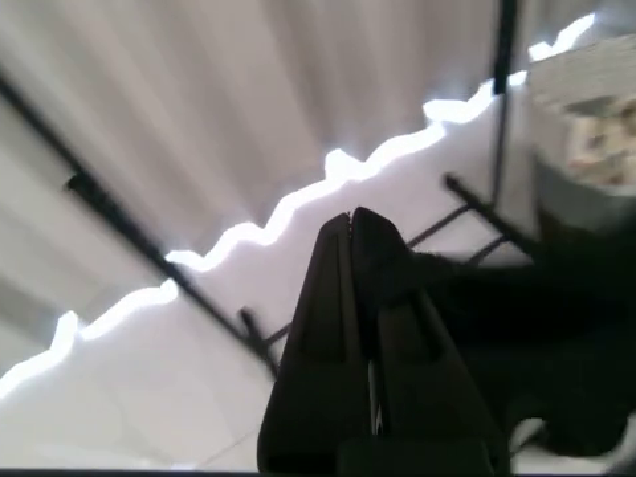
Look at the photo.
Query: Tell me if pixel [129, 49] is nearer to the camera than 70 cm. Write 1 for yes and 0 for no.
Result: 0
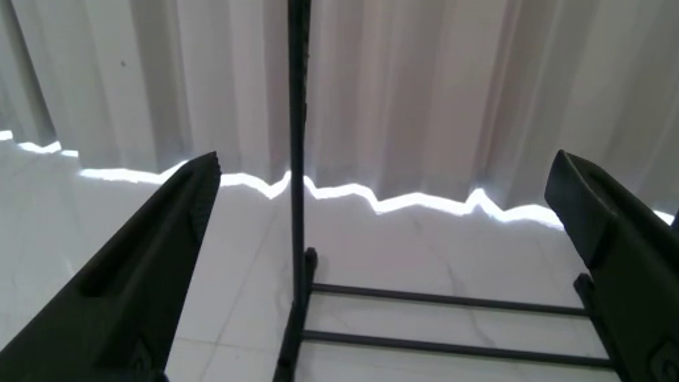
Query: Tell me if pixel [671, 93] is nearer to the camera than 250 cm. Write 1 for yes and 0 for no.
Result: 1
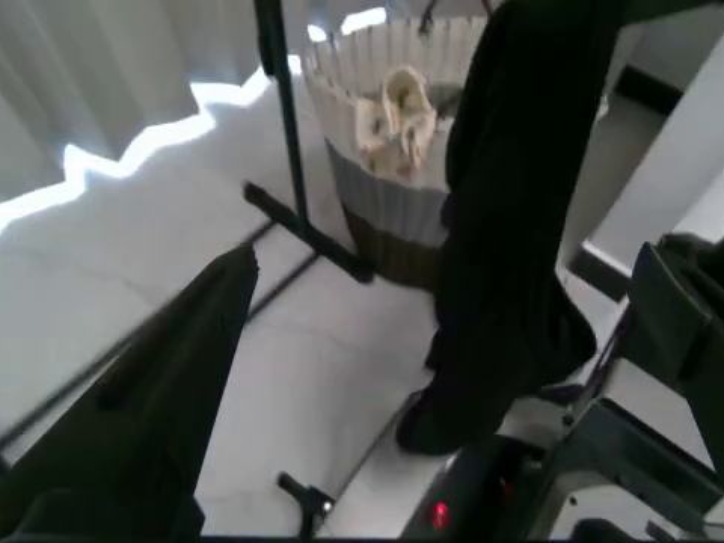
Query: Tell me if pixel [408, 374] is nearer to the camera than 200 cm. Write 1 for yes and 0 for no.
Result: 1
